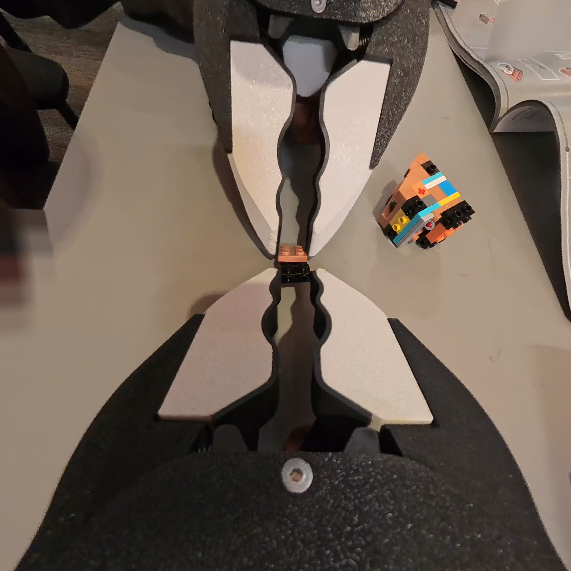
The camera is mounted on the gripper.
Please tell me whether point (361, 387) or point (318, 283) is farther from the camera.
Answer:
Point (318, 283) is more distant.
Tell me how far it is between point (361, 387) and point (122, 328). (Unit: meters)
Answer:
Looks like 0.136 m.
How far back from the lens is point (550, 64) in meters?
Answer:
Approximately 0.230 m.
